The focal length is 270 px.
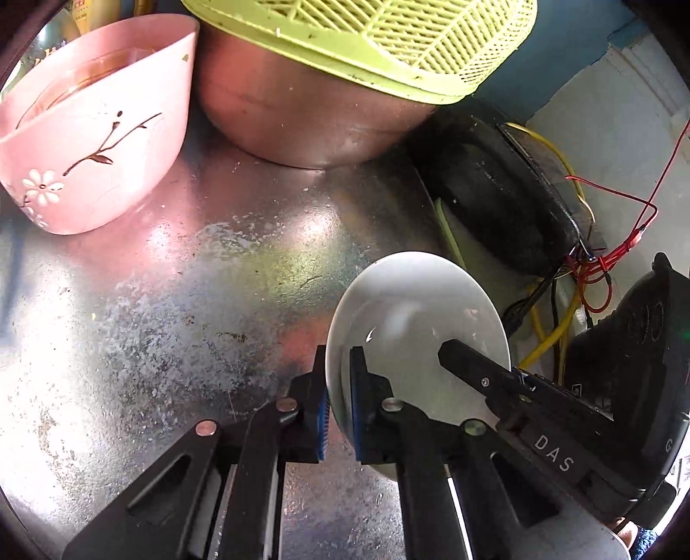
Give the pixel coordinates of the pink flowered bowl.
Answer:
(95, 129)

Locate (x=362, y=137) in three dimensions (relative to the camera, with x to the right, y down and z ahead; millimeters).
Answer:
(12, -101, 159)

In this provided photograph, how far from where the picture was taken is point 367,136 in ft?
0.521

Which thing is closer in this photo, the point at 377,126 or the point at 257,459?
the point at 257,459

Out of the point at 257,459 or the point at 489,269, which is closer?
the point at 257,459

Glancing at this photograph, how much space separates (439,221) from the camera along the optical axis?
24.8 centimetres

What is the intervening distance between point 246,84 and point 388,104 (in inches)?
3.22

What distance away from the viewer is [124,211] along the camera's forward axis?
119 mm

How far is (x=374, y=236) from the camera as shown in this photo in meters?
0.206

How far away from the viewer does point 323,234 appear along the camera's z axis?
0.613 feet

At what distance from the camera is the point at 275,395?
13.6cm

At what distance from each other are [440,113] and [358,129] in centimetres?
8.9

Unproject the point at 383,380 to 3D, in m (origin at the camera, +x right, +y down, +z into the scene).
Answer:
(0.015, 0.036, 0.096)

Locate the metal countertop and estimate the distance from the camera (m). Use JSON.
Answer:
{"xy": [172, 323], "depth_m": 0.126}

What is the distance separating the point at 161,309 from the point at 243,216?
82mm

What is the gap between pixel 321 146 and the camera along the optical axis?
0.170 m

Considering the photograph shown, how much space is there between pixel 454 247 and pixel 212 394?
233mm

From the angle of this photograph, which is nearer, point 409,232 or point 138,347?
point 138,347

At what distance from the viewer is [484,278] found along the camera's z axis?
0.240m

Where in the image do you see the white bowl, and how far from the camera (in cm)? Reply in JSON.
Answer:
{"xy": [413, 327], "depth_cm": 15.7}
